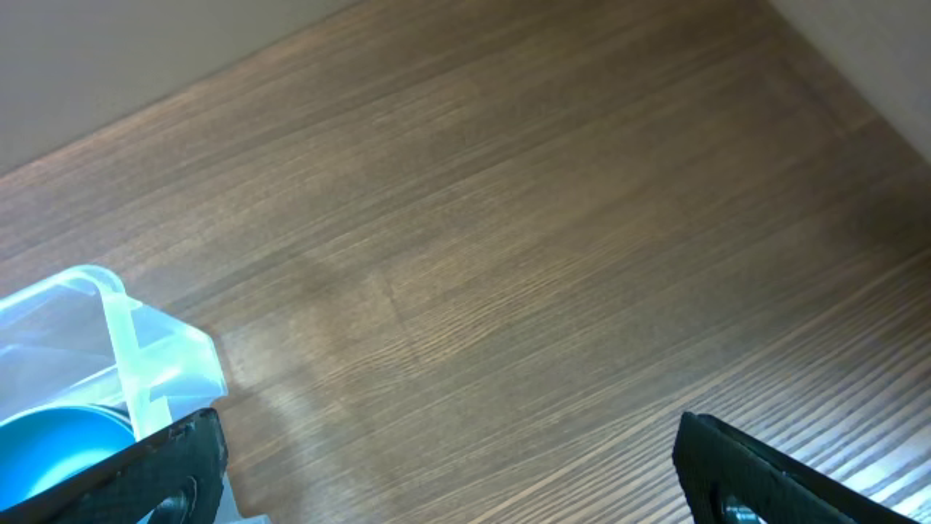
Along its own axes, the gripper should go toward the blue bowl at column 60, row 438 by 0.31 m left and 0.20 m down.
The blue bowl at column 60, row 438 has a depth from the camera of 0.35 m.
